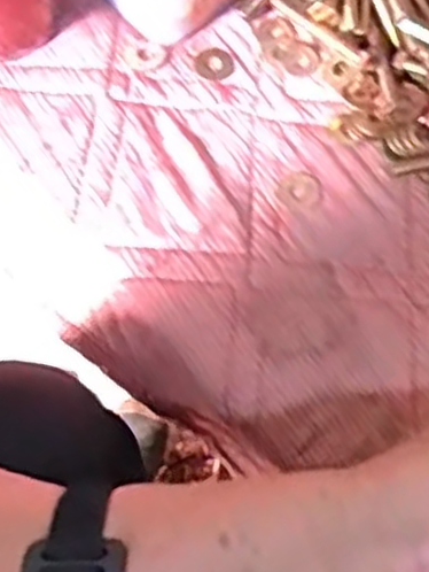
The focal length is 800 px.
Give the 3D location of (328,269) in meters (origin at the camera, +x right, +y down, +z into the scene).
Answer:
(0.065, -0.010, 0.455)

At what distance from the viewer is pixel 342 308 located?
0.45 metres

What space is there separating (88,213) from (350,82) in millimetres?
176

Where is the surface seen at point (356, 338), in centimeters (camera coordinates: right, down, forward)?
(7.8, 2.8, 44.4)

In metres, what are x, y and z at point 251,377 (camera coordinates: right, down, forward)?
(0.020, 0.047, 0.438)

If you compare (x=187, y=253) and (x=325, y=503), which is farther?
(x=187, y=253)

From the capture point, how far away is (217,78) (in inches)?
19.24

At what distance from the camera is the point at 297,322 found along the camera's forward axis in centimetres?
44.6

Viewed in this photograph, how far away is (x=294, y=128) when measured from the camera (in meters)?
0.48

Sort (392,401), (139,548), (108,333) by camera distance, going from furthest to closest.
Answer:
(108,333)
(392,401)
(139,548)

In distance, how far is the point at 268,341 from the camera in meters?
0.44

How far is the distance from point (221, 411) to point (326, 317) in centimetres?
7.5

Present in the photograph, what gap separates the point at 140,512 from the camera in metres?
0.32

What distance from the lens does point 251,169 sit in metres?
0.47

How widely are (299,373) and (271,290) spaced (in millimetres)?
48

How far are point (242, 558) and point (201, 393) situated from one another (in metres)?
0.15

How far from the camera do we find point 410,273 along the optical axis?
1.506 feet

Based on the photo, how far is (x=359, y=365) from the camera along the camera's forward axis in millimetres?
440

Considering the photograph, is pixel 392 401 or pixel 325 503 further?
pixel 392 401

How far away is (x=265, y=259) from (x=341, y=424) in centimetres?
9.7

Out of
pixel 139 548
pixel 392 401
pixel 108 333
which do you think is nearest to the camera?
pixel 139 548

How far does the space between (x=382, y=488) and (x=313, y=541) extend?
0.03 m

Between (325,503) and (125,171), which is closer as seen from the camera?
(325,503)
